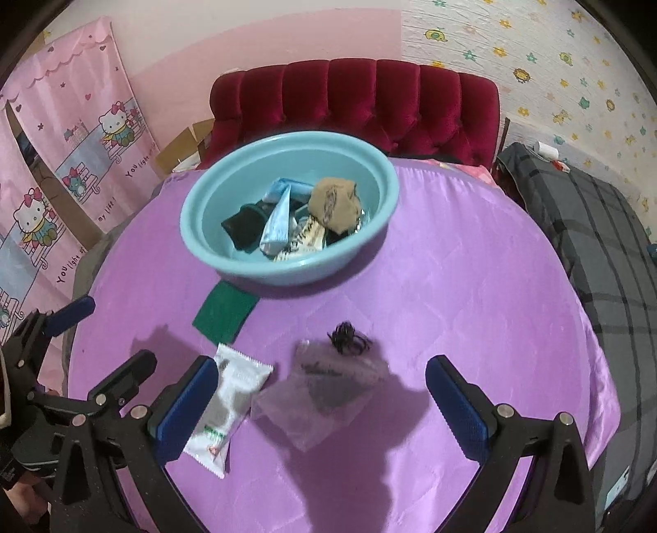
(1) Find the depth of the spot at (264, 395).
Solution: The spot at (264, 395) is at a depth of 0.241 meters.
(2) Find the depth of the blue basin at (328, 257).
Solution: The blue basin at (328, 257) is at a depth of 0.214 meters.
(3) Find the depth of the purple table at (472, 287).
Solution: The purple table at (472, 287) is at a depth of 0.277 meters.
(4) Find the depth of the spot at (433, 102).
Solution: The spot at (433, 102) is at a depth of 0.722 meters.
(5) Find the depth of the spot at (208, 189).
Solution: The spot at (208, 189) is at a depth of 0.318 meters.
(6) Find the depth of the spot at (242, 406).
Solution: The spot at (242, 406) is at a depth of 0.226 meters.
